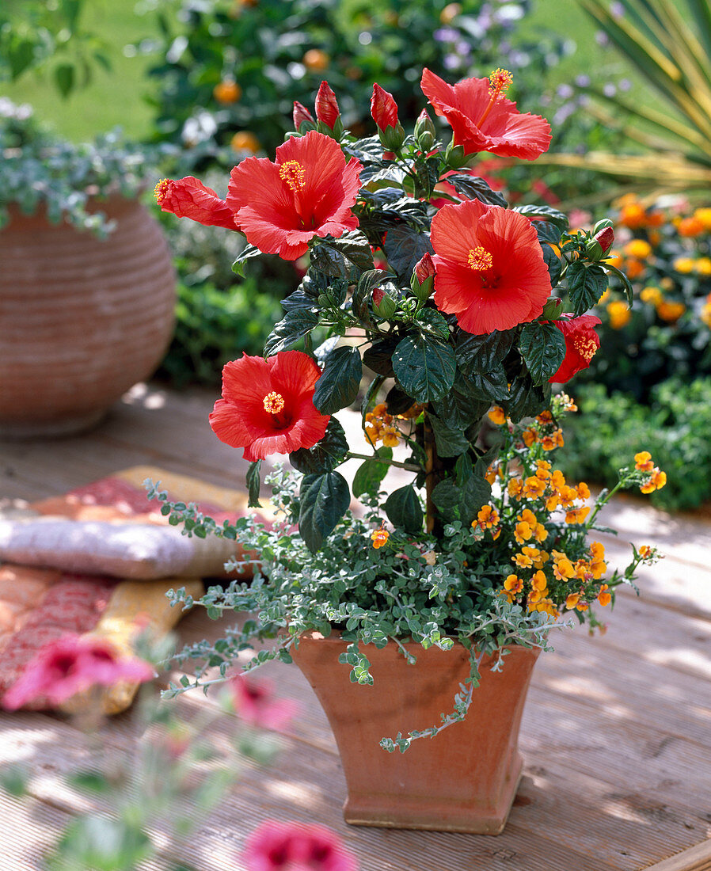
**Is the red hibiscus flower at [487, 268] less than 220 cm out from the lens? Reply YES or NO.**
YES

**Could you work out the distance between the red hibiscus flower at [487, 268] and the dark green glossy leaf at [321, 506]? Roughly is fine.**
31 cm

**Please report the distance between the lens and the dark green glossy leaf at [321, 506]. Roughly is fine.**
145 cm

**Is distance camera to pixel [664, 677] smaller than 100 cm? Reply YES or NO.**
NO

